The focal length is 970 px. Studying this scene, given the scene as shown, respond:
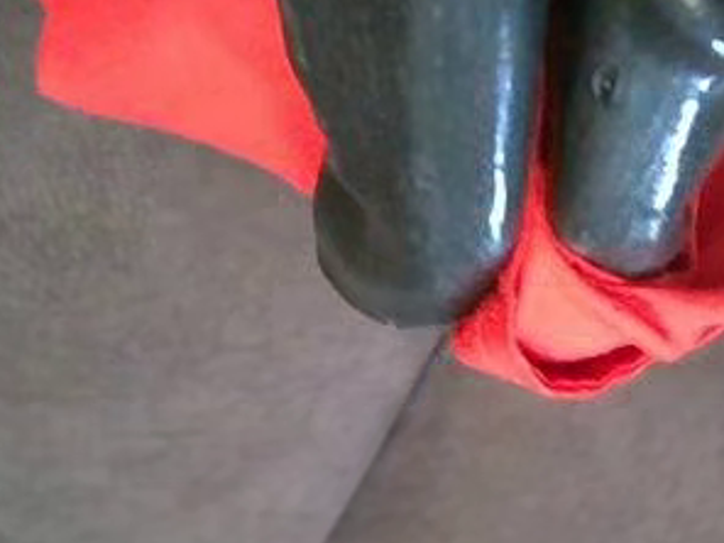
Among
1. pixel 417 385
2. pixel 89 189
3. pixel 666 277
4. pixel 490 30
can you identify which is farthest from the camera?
pixel 417 385

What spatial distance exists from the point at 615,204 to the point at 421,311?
0.069 ft

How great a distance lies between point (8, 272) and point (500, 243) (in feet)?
1.076

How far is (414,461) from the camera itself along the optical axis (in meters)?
0.451

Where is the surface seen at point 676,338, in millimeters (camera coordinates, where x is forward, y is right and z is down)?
(85, 28, 6)

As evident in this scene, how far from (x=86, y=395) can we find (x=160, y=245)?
0.223 ft

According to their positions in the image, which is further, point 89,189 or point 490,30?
point 89,189

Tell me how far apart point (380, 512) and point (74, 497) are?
5.39 inches

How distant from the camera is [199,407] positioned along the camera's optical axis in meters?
0.411

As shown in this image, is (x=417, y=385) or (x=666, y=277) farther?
(x=417, y=385)

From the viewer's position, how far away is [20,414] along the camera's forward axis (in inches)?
15.51

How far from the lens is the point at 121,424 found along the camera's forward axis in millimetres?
405

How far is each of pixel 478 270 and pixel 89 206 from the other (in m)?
0.315

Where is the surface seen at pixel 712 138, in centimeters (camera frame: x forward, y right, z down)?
(6.3, 2.3, -0.9)

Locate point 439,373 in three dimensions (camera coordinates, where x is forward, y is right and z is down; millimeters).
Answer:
(440, 36, 47)

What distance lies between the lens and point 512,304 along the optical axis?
0.269 ft

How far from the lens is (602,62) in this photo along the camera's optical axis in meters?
0.062

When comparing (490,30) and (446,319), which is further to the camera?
(446,319)

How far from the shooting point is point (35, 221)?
369 mm

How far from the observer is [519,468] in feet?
1.486

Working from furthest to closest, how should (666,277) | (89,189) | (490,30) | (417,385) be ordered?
(417,385), (89,189), (666,277), (490,30)

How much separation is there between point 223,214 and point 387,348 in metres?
0.094

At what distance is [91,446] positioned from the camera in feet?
1.335
